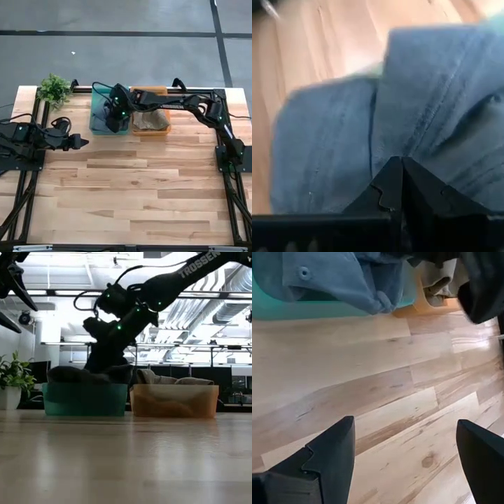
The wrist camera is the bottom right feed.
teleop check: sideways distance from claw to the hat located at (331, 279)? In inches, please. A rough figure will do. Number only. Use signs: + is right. -2
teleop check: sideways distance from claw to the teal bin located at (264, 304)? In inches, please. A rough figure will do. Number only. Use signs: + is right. -4
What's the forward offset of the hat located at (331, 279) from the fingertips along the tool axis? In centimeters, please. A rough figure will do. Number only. 10
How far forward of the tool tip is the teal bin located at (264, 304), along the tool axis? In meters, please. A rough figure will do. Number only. 0.10
